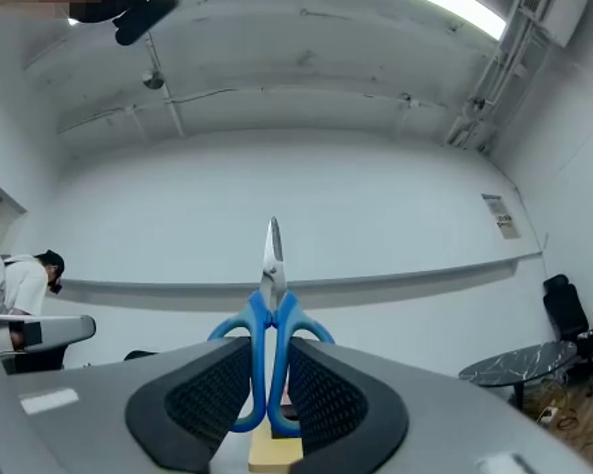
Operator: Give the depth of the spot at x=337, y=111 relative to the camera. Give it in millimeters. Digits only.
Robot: 1851
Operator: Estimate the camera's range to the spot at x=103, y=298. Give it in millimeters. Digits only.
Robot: 1115
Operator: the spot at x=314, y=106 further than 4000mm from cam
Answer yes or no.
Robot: no
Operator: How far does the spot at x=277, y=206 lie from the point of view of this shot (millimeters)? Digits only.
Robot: 1440
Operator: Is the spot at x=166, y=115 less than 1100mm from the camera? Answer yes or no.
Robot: no
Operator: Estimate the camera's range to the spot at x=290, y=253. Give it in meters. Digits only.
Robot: 1.271
